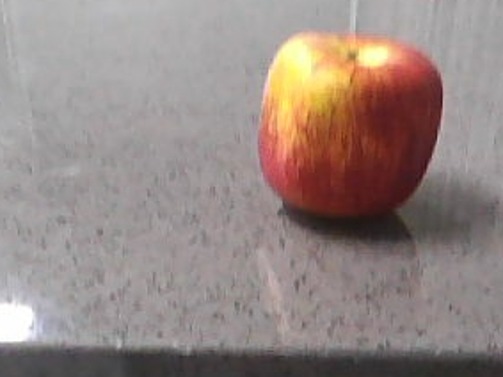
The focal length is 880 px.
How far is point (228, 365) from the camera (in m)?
0.28
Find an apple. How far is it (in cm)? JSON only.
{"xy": [351, 100], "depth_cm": 31.4}
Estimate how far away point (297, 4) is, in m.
0.64
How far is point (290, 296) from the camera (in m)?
0.31
